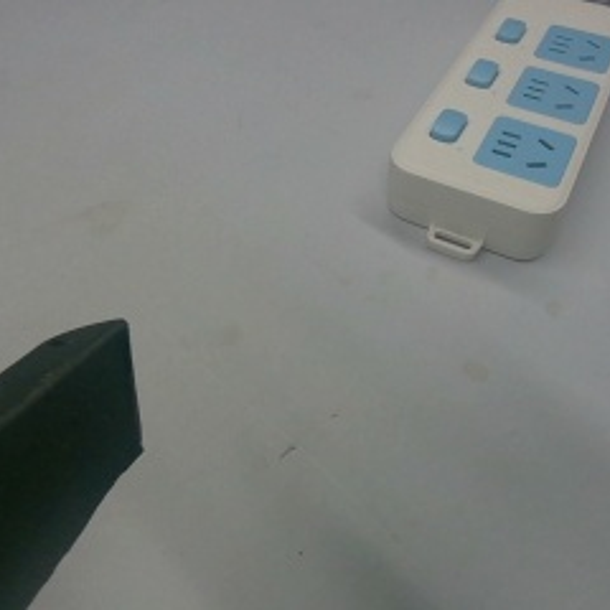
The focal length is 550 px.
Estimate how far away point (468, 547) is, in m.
0.161
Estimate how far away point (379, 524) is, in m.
0.164
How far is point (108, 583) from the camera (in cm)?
15.5
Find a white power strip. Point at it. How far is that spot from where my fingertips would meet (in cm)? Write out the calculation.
Where the fingertips would meet: at (398, 336), depth ≈ 11.2 cm
White power strip: at (496, 138), depth ≈ 22.3 cm
Forward = object depth − fingertip depth = 22.3 − 11.2 = 11.1 cm
Right of the fingertips ≈ 4.9 cm
Down from the fingertips ≈ -7.3 cm
Distance = √(forward² + right² + down²) = √(11.1² + 4.9² + (-7.3)²) = 14.2 cm
